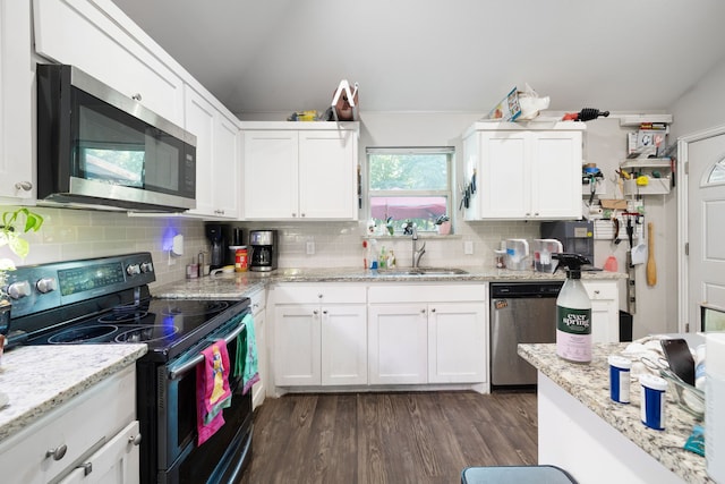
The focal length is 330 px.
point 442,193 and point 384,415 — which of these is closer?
point 384,415

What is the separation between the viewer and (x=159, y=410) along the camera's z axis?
1.07m

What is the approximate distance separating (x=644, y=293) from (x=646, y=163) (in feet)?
4.14

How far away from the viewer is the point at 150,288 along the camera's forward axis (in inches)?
81.2

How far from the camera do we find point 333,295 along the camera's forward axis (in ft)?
8.32

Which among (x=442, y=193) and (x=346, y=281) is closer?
(x=346, y=281)

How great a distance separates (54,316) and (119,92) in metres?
0.92

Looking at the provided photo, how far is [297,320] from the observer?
2.53m

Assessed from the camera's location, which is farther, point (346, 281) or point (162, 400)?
point (346, 281)

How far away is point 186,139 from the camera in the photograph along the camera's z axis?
173cm

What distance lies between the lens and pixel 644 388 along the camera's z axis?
56 cm

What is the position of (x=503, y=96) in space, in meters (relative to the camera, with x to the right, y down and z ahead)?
(1.32, -1.36, 3.08)

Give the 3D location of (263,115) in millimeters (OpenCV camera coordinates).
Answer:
(-960, -1229, 3188)

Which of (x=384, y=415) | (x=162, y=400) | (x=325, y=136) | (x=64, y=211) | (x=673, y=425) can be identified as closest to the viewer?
(x=673, y=425)

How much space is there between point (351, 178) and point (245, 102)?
4.13ft

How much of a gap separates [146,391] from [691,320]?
170 inches

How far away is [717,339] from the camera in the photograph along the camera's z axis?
40 centimetres

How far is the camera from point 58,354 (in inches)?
39.3

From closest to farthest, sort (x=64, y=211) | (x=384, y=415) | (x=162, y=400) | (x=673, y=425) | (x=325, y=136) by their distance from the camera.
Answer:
1. (x=673, y=425)
2. (x=162, y=400)
3. (x=64, y=211)
4. (x=384, y=415)
5. (x=325, y=136)

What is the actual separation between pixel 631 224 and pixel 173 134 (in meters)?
3.90

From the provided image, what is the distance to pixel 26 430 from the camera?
686 millimetres

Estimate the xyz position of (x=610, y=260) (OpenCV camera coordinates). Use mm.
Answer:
(2406, 176, 3197)

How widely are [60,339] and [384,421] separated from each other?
181cm
